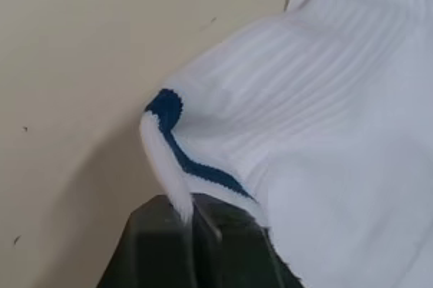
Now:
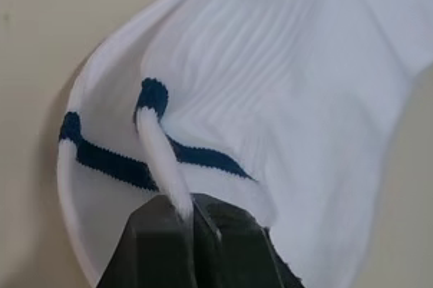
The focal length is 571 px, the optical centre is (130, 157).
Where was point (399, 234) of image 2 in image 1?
out of view
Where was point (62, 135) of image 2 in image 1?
hidden
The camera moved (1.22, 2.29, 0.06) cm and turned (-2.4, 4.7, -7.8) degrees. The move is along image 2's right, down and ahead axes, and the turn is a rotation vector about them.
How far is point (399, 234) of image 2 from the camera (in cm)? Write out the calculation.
Match in image 1: out of view, so can't triangulate
Depth by eye: about 17.2 cm
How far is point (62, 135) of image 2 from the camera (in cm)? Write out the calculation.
Match in image 1: hidden, so can't triangulate
Depth by eye: about 13.2 cm
